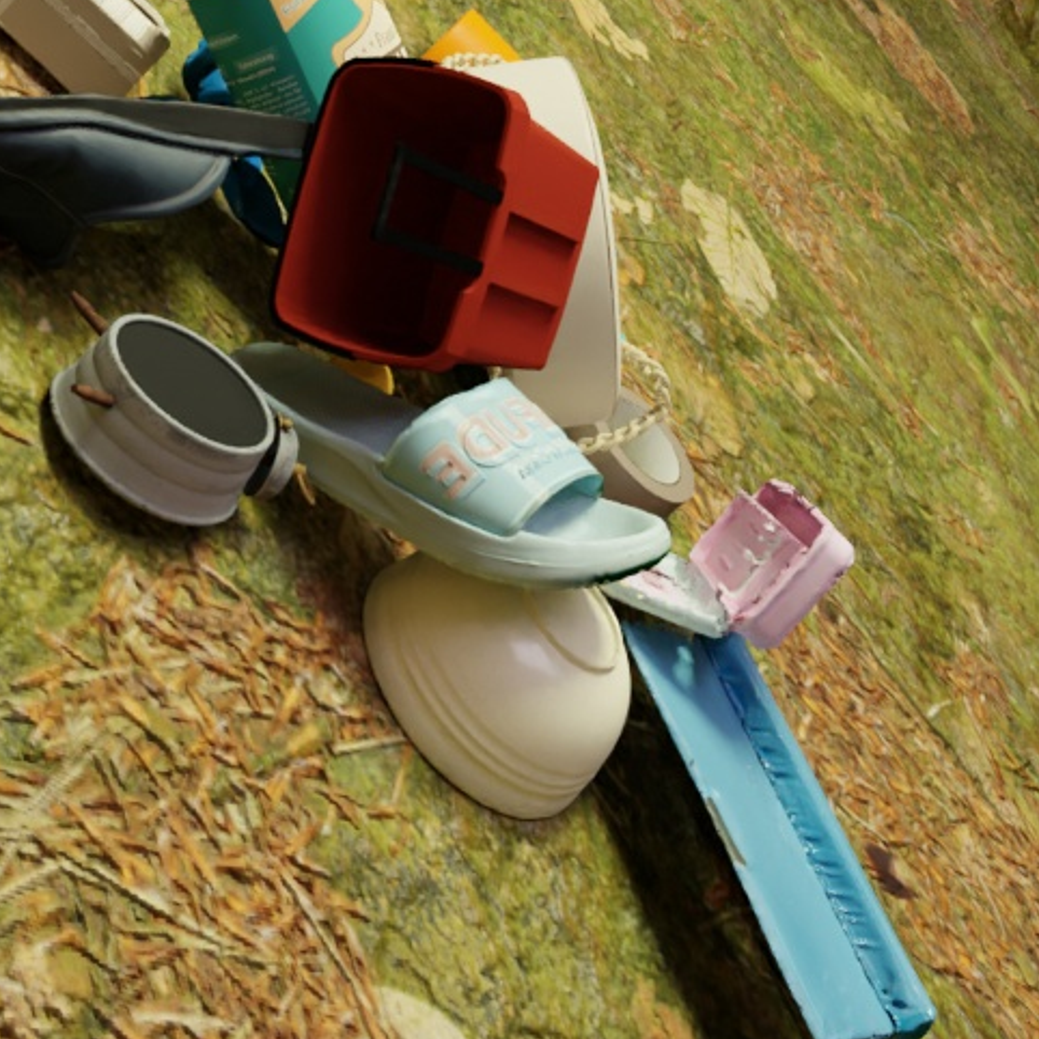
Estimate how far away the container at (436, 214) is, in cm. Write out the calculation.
Opposite edges: (475, 76), (394, 364)
Physical span ≈ 14.3 cm
Apparent span = √((475 − 394)² + (364 − 76)²) = 299 px
Focal length ≈ 1980 px
Depth = focal length × physical span ÷ apparent span = 1980 × 14.3 ÷ 299 = 94.7 cm
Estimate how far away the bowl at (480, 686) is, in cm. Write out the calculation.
Opposite edges: (371, 669), (631, 669)
Physical span ≈ 13.0 cm
Apparent span = 631 − 371 = 260 px
Depth = focal length × physical span ÷ apparent span = 1980 × 13.0 ÷ 260 = 99.0 cm
